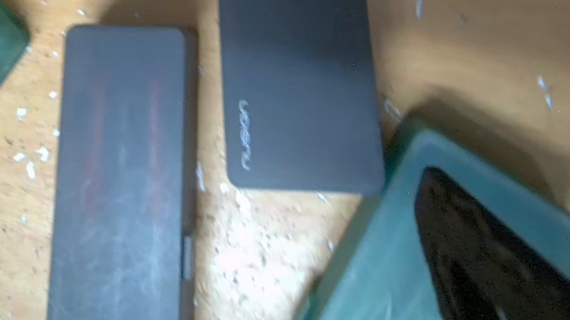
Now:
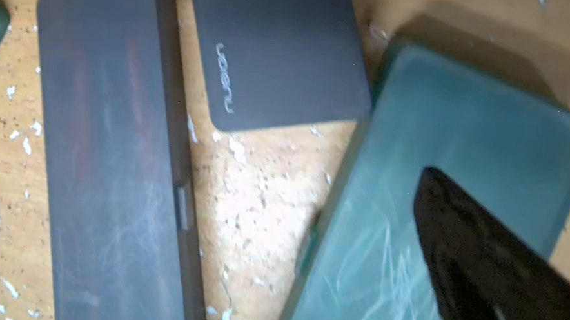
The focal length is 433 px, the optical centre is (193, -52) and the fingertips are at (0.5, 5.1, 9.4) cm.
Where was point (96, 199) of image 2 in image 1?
[101, 237]
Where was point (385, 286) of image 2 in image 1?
out of view
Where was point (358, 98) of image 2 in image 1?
[373, 173]
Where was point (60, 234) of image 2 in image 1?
[60, 266]
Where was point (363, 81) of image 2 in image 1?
[380, 157]
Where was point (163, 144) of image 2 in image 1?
[175, 191]
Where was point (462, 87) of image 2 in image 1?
[471, 176]
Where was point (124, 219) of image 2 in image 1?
[128, 261]
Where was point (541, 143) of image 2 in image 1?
[542, 242]
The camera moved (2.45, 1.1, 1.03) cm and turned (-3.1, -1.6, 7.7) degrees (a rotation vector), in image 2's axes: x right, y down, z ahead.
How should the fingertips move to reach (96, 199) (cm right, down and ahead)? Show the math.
Match in image 1: (101, 237)
Lens distortion: small
Corrected for the turn = (101, 237) rotated by (3.1, 1.6, -7.7) degrees = (153, 212)
Shift in x = 153 − 96 = 57 px
Pixels from centre = 153 − 193 = -40 px
Depth = (focal length × move right − pixels from centre × move ahead) / shift = (433 × 2.45 − (-40) × 1.03) / 57 = (1060.85 − (-41.2)) / 57 = 1102.05 / 57 = 19.3 cm
Right of the camera ≈ -4.4 cm
Down from the camera ≈ 10.5 cm
From the fingertips = (right, down, depth) − fingertips = (-4.4, 10.5, 19.3) − (0.5, 5.1, 9.4) = (-4.9, 5.4, 9.9) cm
Would closing now pinch that exact spot? no
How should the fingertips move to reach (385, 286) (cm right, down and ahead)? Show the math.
Match in image 1: out of view, so can't triangulate
Depth by eye ≈ 16.5 cm
Right of the camera ≈ 7.3 cm
Down from the camera ≈ 12.1 cm
From the fingertips = (right, down, depth) − fingertips = (7.3, 12.1, 16.5) − (0.5, 5.1, 9.4) = (6.8, 7.0, 7.1) cm
Would closing now pinch that exact spot? no
